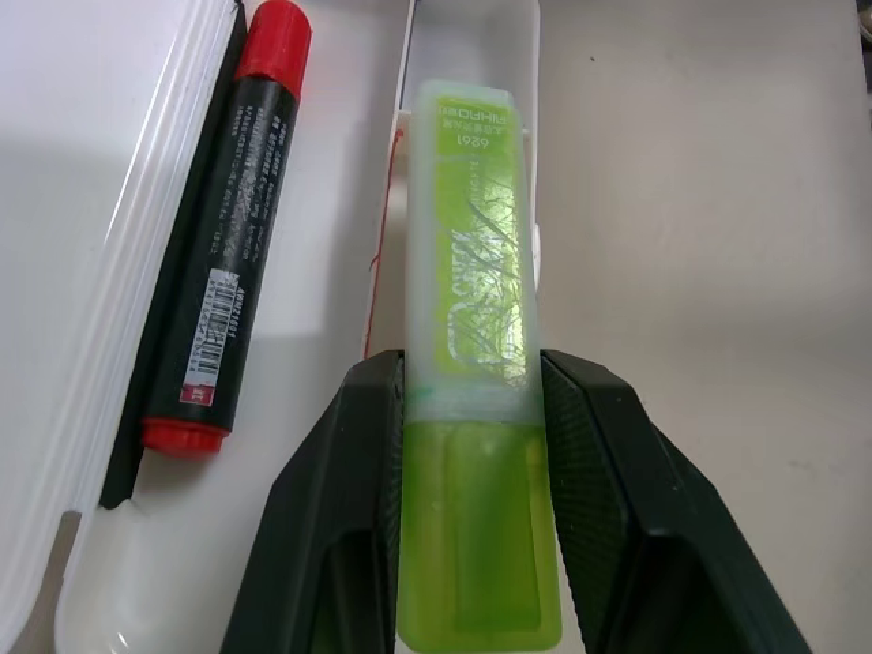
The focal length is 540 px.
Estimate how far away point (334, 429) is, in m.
0.072
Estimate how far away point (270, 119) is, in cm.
13.4
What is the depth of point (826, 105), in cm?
17.3
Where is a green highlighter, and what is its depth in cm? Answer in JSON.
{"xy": [476, 395], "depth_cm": 9.1}
